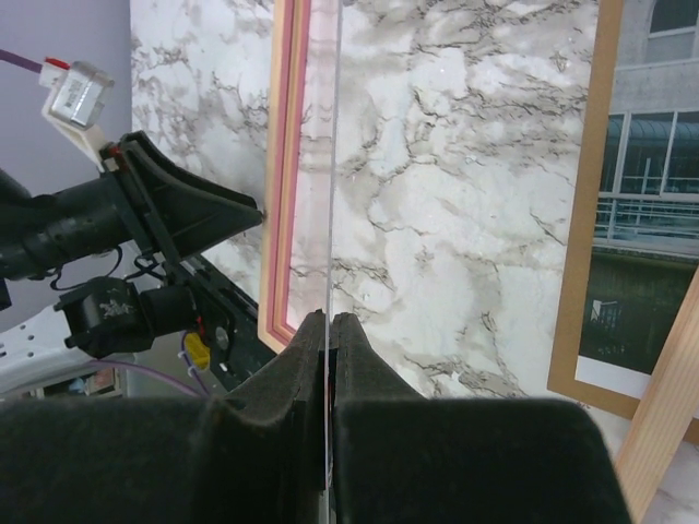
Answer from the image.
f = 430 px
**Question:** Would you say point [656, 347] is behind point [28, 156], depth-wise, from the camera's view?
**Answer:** no

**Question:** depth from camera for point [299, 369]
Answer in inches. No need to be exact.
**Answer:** about 4 inches

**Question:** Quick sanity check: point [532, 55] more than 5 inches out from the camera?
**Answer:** yes

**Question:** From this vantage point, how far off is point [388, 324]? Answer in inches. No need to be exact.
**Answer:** about 13 inches

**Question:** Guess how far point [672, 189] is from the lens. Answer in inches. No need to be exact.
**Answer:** about 7 inches

